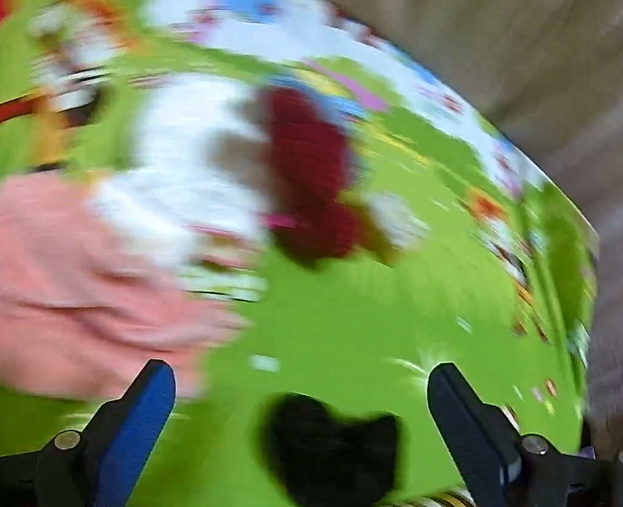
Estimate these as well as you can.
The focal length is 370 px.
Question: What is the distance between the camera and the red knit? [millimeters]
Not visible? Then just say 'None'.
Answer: 230

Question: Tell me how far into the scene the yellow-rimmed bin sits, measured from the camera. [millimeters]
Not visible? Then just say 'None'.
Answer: None

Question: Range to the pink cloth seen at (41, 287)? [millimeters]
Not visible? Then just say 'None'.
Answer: 133

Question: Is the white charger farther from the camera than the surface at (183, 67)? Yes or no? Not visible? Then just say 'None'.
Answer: None

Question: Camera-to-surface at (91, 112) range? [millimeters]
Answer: 251

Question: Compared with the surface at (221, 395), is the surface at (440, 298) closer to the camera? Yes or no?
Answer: no

